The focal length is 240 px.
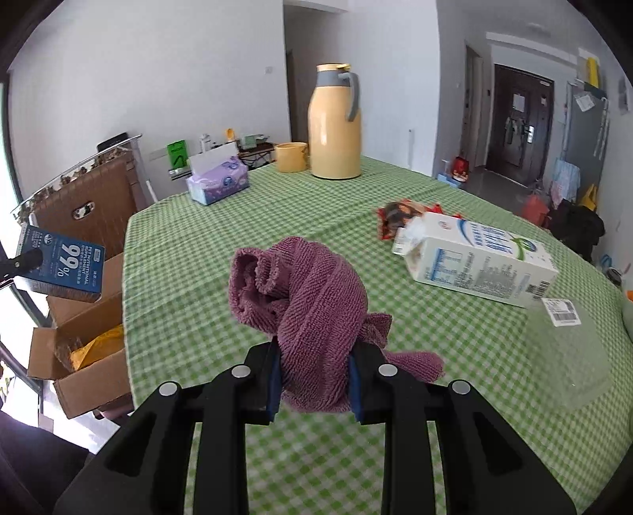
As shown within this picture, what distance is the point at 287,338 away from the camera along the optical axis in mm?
95

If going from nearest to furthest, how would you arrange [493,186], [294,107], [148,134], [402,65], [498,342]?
[498,342]
[148,134]
[402,65]
[493,186]
[294,107]

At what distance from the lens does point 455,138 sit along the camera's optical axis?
2.50 metres

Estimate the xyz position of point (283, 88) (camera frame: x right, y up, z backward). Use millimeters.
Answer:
(-373, 2037, -2307)

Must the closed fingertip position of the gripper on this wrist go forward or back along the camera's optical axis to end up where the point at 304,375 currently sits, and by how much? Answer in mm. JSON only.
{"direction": "back", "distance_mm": 39}

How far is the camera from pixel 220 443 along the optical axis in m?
0.04

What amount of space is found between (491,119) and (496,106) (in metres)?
0.28

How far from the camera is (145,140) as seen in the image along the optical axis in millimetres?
1717

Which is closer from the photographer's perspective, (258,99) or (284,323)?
(284,323)

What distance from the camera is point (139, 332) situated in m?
0.24

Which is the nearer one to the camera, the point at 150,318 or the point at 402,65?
the point at 150,318

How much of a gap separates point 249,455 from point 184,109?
2.66m

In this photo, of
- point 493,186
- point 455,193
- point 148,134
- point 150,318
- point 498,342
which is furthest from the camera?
point 493,186

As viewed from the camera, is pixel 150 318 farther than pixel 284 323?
Yes

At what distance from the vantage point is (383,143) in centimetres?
285.3

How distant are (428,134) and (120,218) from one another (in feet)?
9.44

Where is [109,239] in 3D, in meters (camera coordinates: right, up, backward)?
(-0.662, 0.074, -0.575)

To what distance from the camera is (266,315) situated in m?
0.11

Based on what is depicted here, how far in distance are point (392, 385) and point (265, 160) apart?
2.51m

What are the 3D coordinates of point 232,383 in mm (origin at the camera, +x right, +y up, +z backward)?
(-27, -40, -70)

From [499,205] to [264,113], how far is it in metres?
2.96

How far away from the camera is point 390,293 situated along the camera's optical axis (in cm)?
28.4

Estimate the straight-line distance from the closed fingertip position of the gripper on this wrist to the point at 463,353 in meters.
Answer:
0.18

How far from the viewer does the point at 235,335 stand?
0.803 feet

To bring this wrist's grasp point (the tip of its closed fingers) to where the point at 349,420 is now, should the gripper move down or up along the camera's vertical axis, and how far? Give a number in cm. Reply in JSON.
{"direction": "down", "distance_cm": 9.4}

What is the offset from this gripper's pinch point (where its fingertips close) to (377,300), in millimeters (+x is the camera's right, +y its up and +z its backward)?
(72, -8, -149)

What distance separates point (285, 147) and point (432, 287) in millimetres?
606
